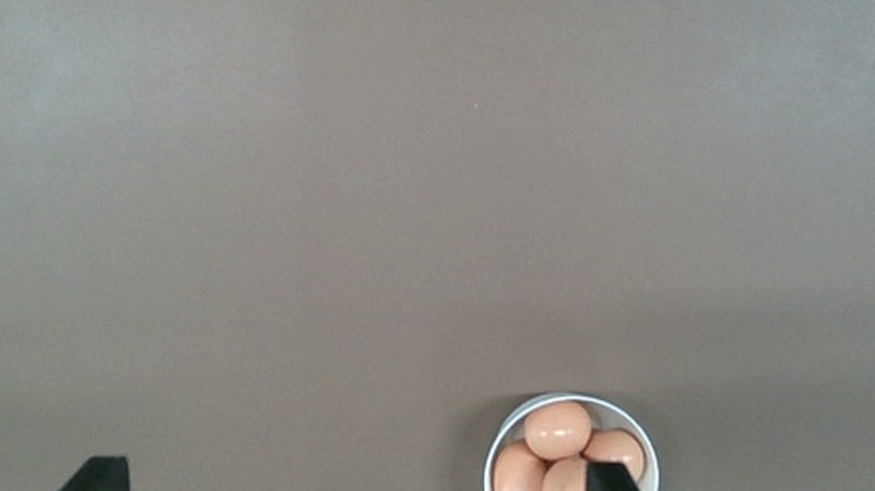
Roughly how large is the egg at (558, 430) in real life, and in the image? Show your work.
Actual span: about 4.5 cm
Endpoints: (525, 430), (591, 430)
Span in the image = 591 - 525 = 66 px
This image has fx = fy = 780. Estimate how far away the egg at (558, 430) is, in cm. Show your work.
Depth = focal length * actual span / span in the image = 780 * 4.5 / 66 = 53.2 cm
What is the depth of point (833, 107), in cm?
54.9
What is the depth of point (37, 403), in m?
0.56
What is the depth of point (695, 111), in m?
0.55
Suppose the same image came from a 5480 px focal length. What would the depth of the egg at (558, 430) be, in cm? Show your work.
Depth = focal length * actual span / span in the image = 5480 * 4.5 / 66 = 373.6 cm
